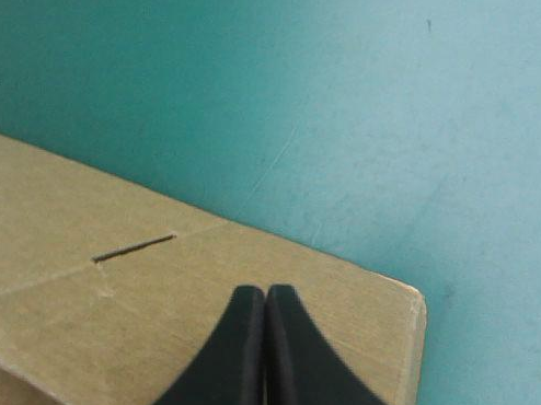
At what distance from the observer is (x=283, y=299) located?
0.372 feet

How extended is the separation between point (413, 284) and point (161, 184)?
15.1 centimetres

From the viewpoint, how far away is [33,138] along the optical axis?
0.338 metres

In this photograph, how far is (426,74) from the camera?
0.962 feet

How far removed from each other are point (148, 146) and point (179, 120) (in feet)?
0.079

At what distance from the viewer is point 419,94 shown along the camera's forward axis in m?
0.293

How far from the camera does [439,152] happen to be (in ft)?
0.944

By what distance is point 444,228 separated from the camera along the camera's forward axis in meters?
0.284

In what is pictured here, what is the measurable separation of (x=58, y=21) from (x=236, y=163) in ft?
0.508

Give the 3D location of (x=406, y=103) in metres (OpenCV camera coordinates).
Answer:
(0.074, -0.054, 0.294)

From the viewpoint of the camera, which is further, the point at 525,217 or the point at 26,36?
the point at 26,36

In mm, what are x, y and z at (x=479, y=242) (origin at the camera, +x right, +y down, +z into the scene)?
(105, 20, 280)

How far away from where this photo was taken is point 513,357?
0.272 metres

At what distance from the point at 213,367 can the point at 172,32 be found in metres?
0.279

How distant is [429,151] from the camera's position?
11.37 inches

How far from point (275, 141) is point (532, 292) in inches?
5.97

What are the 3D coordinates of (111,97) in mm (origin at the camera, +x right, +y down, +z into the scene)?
(-98, -65, 330)

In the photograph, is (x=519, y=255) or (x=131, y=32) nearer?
(x=519, y=255)

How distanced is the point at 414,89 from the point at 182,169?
0.138 metres

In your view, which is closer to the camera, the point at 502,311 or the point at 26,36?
the point at 502,311

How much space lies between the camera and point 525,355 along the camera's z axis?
0.271 m
